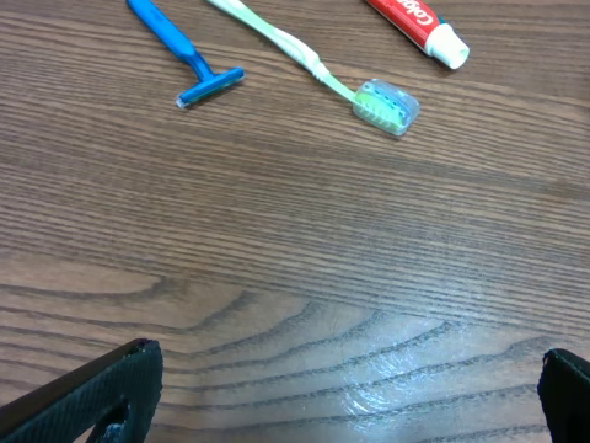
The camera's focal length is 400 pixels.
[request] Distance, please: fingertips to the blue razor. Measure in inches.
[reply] 7.6
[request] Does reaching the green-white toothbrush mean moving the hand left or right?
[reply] right
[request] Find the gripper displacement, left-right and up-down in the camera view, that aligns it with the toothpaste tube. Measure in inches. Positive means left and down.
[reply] (-1.9, -2.8)
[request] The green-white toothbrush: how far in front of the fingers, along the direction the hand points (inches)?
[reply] 6.5
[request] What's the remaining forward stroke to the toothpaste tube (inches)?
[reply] 8.6
